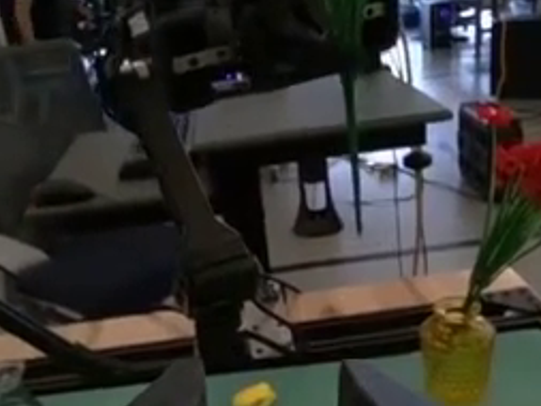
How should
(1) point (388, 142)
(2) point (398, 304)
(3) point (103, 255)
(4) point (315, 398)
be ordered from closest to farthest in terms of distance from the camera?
(4) point (315, 398)
(2) point (398, 304)
(1) point (388, 142)
(3) point (103, 255)

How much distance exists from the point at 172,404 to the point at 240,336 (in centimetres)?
73.1

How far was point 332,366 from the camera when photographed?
0.781 m

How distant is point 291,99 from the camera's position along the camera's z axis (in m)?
1.489

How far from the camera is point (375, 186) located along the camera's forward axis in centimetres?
391.0

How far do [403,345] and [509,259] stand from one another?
0.191 m

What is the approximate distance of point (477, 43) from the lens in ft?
17.519

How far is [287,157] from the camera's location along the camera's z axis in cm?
124.3

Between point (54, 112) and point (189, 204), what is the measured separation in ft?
4.156

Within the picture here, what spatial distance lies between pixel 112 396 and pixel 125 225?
54.4 cm

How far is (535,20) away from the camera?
4914 millimetres

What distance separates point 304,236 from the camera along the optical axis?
3.411m

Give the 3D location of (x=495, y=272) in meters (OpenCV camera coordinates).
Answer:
(0.212, 0.068, 0.678)

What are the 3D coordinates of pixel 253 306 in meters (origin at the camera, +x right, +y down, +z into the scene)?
(-0.023, 0.134, 0.890)

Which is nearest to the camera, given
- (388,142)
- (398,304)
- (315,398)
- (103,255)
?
(315,398)

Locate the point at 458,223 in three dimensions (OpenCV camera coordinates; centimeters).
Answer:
(87.1, 10.3, 334.0)

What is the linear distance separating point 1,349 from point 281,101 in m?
0.838

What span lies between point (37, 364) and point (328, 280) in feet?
7.217

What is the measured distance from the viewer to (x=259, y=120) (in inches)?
53.29

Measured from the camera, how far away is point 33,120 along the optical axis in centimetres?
186.5

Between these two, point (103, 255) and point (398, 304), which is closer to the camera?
point (398, 304)

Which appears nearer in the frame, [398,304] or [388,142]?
[398,304]
